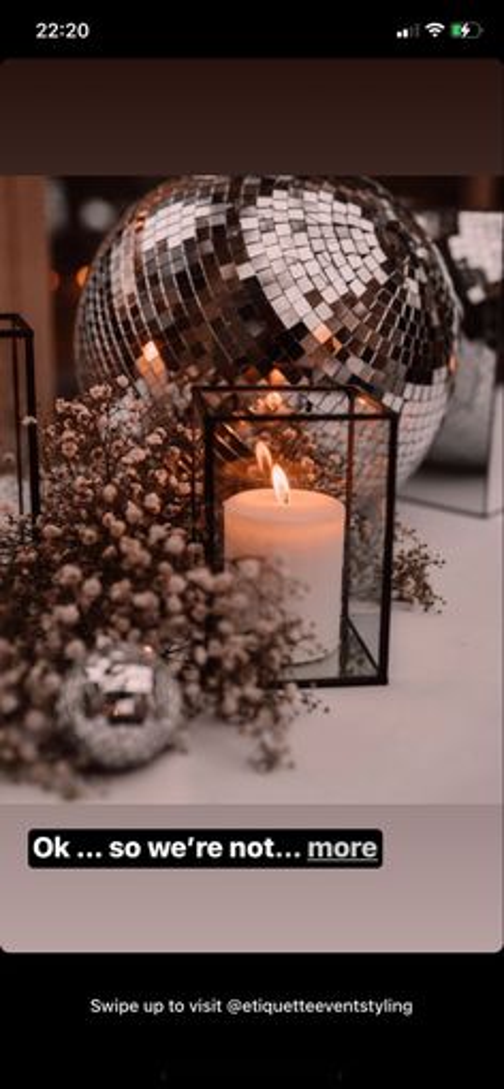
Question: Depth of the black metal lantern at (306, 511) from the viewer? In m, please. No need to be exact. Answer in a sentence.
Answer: The black metal lantern at (306, 511) has a depth from the camera of 1.07 metres.

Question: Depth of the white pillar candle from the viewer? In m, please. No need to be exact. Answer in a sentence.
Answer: The white pillar candle has a depth from the camera of 1.05 metres.

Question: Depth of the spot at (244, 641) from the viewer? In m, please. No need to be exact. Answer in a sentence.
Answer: The spot at (244, 641) has a depth from the camera of 1.00 metres.

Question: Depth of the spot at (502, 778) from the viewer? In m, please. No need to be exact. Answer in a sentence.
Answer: The spot at (502, 778) has a depth from the camera of 1.01 metres.

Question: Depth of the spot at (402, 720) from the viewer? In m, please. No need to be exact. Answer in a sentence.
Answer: The spot at (402, 720) has a depth from the camera of 1.06 metres.

